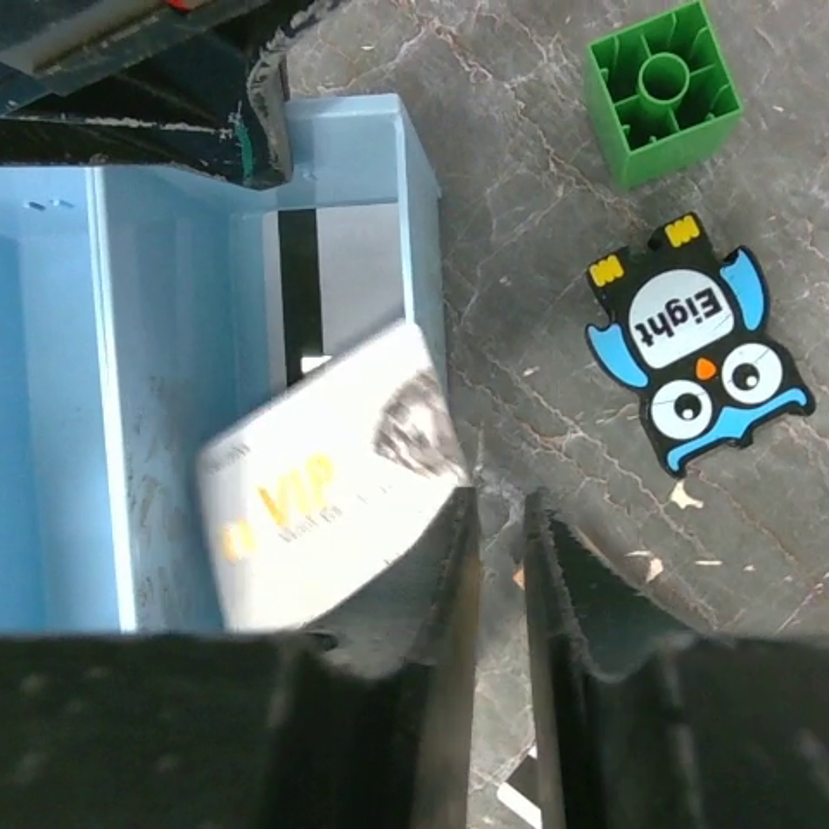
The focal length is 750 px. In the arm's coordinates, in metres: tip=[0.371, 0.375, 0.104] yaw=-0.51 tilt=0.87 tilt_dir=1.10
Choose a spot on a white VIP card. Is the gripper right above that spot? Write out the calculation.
White VIP card: pixel (332, 475)
Spot straight below the gripper: (517, 464)
Error right in the image: about -0.046 m
Error up in the image: about 0.002 m
Image right, in the arm's axes = (cos(yaw), sin(yaw)) = (cos(-0.51), sin(-0.51)) = (0.873, -0.488)
Image up, in the arm's axes = (-sin(yaw), cos(yaw)) = (0.488, 0.873)
Move = error right * image right + error up * image up = -0.046 * (0.873, -0.488) + 0.002 * (0.488, 0.873) = (-0.039, 0.024) m
Target = tip + move = (0.371, 0.375) + (-0.039, 0.024) = (0.332, 0.399) m
Length of the move = sqrt((-0.039)^2 + 0.024^2) = 0.046 m
Lined up (within 0.02 m)? 0.046 >= 0.02, so no
